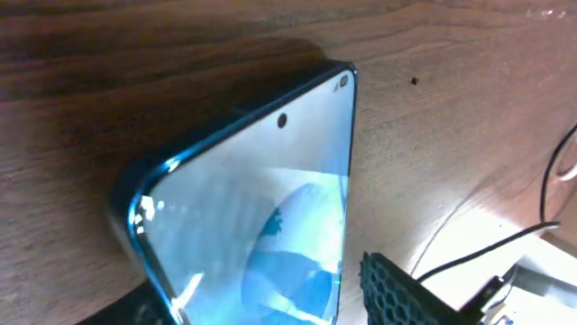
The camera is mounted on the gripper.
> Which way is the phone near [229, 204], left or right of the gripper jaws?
left
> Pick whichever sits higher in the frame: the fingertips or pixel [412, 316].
the fingertips
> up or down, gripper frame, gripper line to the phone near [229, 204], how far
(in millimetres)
up by 32 mm
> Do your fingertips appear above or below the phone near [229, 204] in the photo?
below
